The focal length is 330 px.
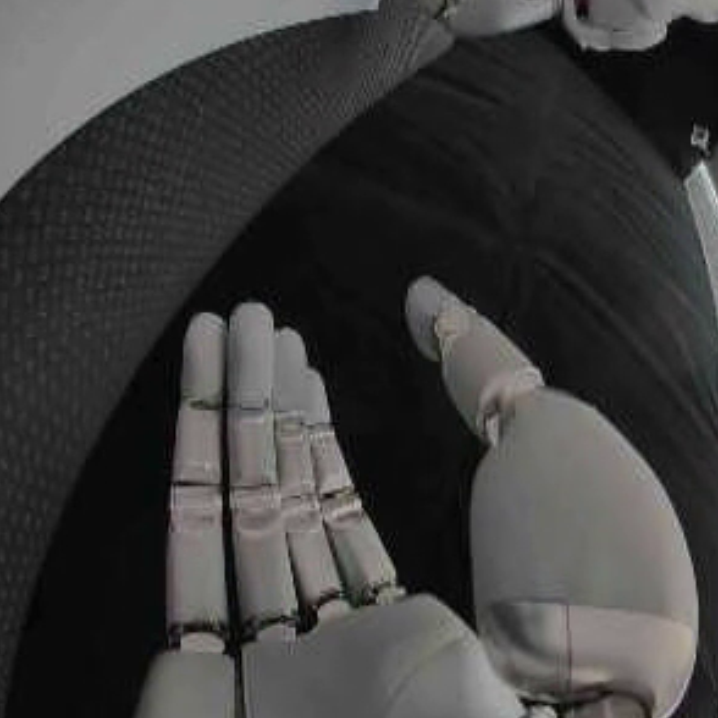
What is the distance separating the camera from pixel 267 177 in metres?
0.323

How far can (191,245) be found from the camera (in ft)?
0.859

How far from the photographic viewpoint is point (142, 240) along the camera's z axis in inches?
7.95

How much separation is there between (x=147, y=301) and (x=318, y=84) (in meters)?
0.237

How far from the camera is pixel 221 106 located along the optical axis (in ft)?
0.687

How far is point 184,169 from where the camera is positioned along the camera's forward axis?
0.688ft

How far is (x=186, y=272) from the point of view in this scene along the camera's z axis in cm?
27.2

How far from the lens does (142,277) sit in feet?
0.714

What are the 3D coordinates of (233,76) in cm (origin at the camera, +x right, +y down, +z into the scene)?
(-9.4, -16.4, 20.3)

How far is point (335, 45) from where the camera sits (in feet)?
0.954

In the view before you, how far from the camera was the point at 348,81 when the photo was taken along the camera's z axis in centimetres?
35.8

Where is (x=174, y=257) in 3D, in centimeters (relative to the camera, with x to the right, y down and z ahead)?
(-15.0, -6.8, 24.5)

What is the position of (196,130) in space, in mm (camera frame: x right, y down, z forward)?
(-115, -128, 200)
